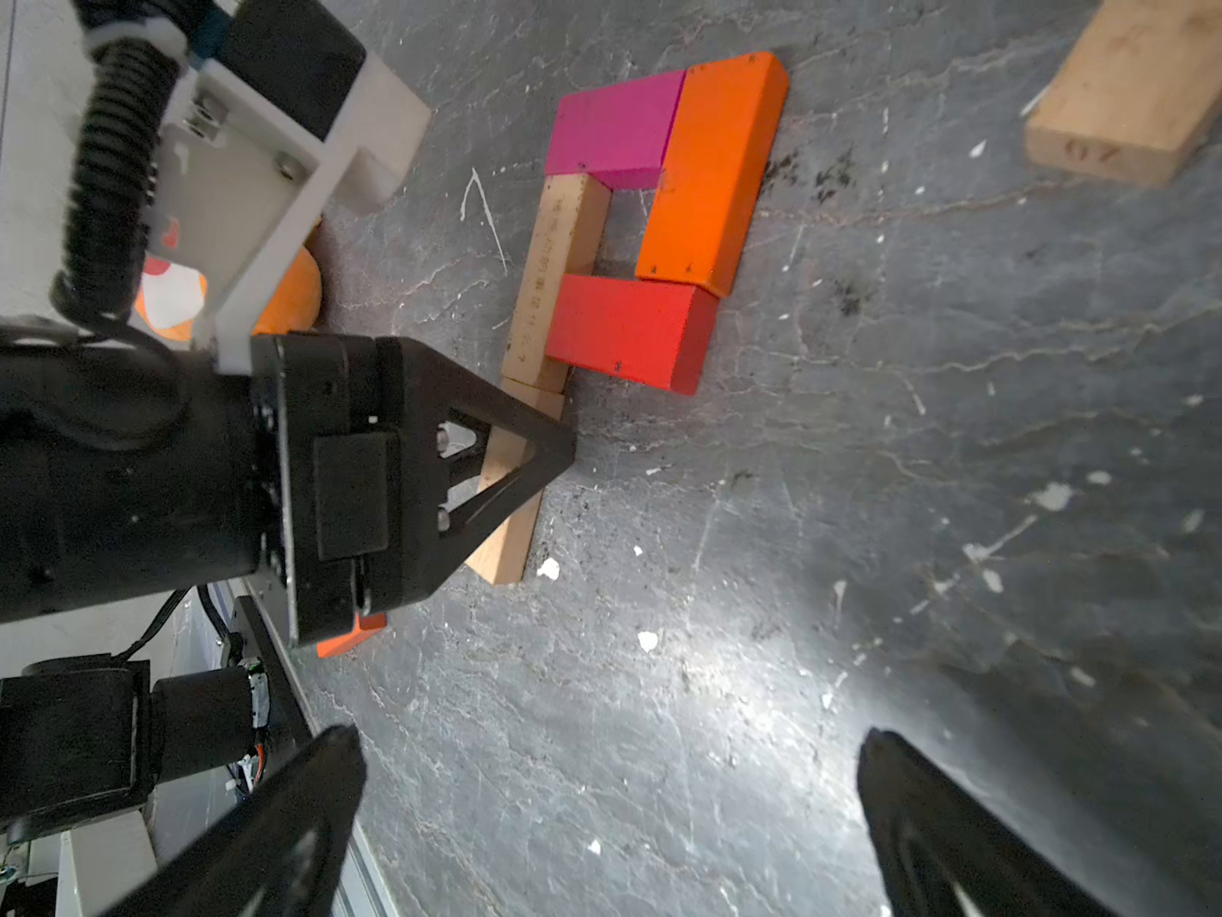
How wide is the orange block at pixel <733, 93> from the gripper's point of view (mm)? 32
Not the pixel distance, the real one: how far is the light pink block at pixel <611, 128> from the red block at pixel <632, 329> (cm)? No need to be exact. 7
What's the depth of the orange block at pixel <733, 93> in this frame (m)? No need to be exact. 0.15
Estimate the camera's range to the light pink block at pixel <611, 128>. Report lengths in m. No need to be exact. 0.18
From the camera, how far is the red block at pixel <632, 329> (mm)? 170
